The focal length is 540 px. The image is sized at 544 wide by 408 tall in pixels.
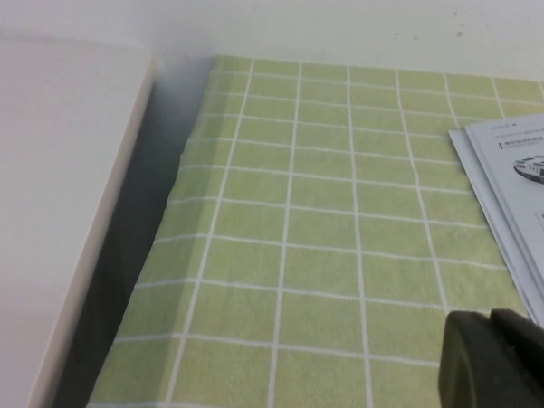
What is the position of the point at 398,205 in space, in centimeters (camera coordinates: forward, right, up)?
(41.5, 9.6, -0.1)

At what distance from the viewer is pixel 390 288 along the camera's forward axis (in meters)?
0.345

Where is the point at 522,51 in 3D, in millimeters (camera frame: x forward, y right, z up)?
(589, 266, 163)

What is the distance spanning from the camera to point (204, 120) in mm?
500

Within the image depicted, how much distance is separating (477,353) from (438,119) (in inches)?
18.46

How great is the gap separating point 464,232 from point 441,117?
17.7 centimetres

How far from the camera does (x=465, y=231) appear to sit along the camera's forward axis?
0.395 m

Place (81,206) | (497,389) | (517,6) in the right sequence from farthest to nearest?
(517,6) → (81,206) → (497,389)

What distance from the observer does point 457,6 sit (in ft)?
1.842

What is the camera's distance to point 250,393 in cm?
27.9

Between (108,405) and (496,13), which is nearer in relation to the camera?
(108,405)

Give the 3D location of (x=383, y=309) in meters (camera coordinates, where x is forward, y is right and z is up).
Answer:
(0.330, 0.067, -0.064)

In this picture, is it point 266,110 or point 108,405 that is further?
point 266,110

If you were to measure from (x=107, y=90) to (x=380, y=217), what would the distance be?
0.302 metres

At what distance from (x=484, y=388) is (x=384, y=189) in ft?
1.173

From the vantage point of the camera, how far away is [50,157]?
17.39 inches

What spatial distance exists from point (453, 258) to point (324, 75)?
0.950ft

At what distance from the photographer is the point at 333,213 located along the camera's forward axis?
40.3 centimetres

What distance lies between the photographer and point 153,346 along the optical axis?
301 mm

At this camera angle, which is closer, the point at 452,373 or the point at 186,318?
the point at 452,373

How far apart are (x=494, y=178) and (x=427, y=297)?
15.2cm

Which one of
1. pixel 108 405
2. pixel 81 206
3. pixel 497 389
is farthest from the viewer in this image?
pixel 81 206

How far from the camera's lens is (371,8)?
56.7 centimetres
